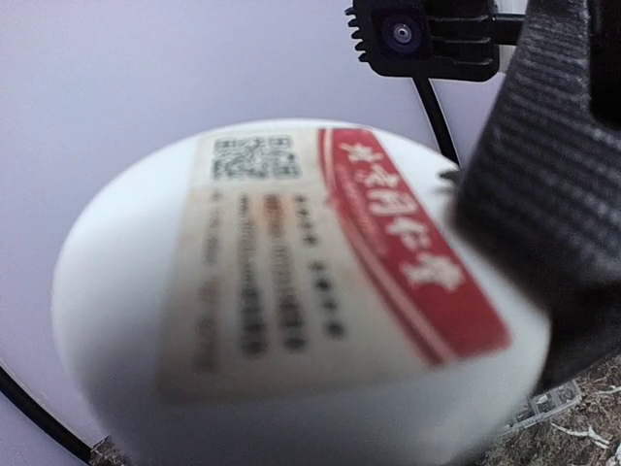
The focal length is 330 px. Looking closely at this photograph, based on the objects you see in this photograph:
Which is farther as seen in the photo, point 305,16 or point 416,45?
point 305,16

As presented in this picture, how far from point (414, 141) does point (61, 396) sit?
104.7cm

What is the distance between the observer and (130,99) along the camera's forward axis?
0.52m

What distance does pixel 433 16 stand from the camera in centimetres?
8.9

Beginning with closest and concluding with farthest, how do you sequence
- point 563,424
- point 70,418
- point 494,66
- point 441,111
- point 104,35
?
point 494,66 < point 563,424 < point 104,35 < point 70,418 < point 441,111

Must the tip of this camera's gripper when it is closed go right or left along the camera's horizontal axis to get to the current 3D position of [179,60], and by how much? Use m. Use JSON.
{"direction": "left", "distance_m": 0.234}

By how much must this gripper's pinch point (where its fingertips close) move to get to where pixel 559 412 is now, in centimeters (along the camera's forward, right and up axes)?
(14.2, 26.1, -12.8)

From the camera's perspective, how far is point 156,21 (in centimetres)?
50.5

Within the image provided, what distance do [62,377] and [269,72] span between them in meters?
0.76

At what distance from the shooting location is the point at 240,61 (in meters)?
0.60

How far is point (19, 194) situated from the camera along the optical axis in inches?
17.60

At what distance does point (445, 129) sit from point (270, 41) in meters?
0.54

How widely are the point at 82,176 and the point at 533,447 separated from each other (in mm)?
747

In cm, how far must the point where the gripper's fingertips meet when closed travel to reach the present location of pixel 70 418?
75.0

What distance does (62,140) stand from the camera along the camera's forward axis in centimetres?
47.2

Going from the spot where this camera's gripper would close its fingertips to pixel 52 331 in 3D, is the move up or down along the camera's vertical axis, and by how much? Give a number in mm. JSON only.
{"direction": "down", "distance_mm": 135}

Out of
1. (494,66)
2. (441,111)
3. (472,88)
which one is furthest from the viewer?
(441,111)

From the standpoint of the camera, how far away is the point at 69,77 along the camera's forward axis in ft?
1.49

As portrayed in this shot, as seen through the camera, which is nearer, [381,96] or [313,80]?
[313,80]

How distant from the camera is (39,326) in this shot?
0.49 m

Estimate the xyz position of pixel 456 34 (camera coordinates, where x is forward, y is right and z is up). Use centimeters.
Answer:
(8.9, 5.2, 6.7)

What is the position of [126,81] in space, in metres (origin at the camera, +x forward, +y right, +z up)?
(0.507, -0.322, 0.280)

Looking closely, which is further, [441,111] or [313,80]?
[441,111]

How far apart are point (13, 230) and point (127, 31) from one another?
426 millimetres

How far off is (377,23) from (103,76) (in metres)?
0.59

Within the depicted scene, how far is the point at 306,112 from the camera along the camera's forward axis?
0.68 meters

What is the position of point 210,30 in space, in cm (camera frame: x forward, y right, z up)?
(55.7, -18.2, 40.3)
